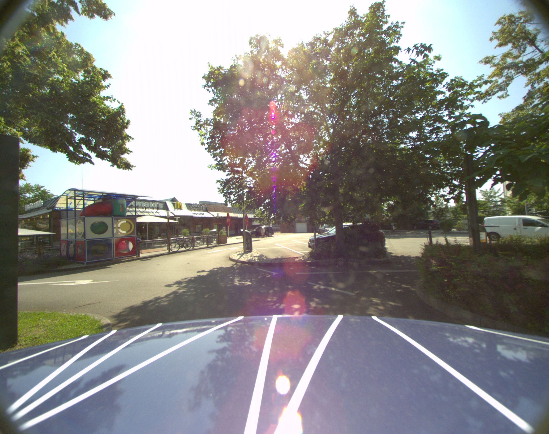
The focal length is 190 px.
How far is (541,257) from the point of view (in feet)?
15.7

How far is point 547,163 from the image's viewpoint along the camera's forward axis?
2.44m

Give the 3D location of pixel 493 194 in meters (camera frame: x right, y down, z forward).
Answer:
(3.74, -0.43, 3.31)

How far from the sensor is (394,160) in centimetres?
671

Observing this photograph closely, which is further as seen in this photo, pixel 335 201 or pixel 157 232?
pixel 157 232

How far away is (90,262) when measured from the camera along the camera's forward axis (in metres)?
10.2

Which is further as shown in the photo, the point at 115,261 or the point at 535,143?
the point at 115,261

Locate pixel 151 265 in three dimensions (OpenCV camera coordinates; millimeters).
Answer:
(-6584, 2451, 10230)

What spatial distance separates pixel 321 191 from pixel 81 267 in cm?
1371

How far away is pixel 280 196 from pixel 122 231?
32.3 ft

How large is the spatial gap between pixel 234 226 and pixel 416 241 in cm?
2765

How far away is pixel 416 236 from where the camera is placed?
871 inches

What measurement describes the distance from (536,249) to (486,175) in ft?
13.1

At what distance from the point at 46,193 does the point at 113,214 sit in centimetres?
3031

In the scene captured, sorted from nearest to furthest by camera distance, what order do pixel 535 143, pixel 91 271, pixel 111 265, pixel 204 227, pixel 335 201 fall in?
pixel 535 143 < pixel 335 201 < pixel 91 271 < pixel 111 265 < pixel 204 227

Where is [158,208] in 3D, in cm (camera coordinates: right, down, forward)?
(-1410, -132, 2312)

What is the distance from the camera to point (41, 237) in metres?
16.4

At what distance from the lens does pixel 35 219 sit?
54.5 ft

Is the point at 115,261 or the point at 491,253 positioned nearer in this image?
the point at 491,253

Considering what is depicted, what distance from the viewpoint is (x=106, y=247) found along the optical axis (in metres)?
10.8

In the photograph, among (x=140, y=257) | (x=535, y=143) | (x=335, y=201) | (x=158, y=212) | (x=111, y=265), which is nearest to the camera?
(x=535, y=143)

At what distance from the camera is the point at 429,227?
3062 cm

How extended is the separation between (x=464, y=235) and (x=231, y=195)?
2412cm
